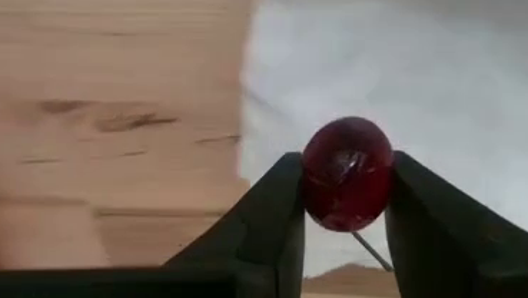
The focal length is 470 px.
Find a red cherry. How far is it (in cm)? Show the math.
Pixel: (348, 156)
Endpoints: (347, 118), (347, 231)
Size in the image = 231 - 118 = 113 px
True size: about 2.3 cm
Depth = focal length * true size / size in the image = 470 * 2.3 / 113 = 9.6 cm
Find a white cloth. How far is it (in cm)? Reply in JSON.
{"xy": [507, 10], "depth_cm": 11.5}
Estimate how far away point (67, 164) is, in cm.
17.6
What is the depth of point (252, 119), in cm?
14.4
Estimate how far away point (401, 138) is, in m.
0.14
